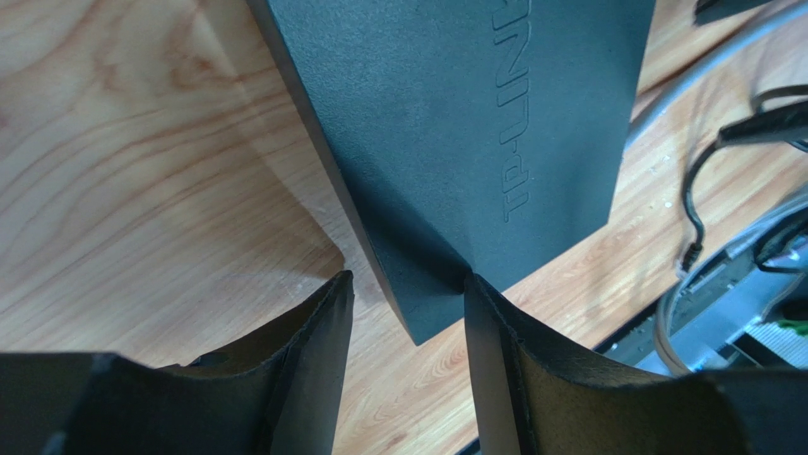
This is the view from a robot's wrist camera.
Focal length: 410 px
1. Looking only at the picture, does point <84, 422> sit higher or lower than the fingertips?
lower
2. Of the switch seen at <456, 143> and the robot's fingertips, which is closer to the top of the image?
the switch seen at <456, 143>
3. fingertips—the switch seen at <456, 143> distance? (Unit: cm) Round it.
6 cm
